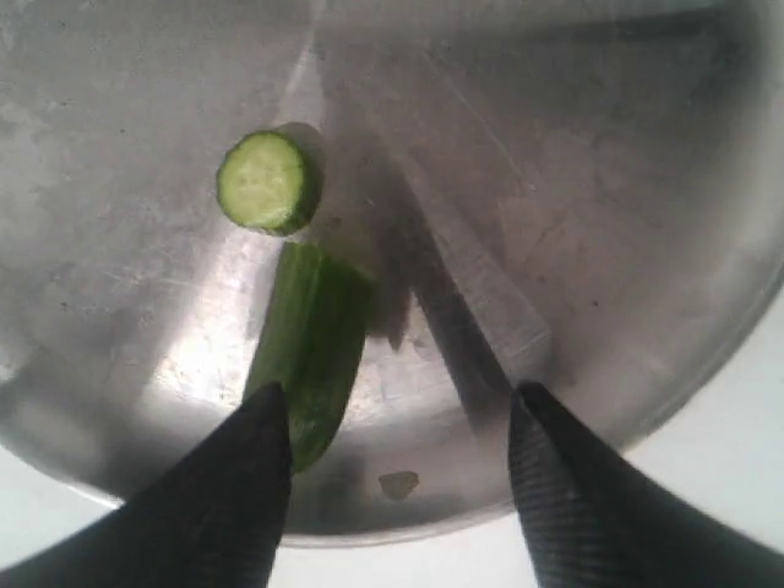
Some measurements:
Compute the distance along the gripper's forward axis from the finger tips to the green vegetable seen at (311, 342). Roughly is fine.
0.02 m
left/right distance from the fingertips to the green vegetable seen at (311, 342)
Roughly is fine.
left by 0.02 m
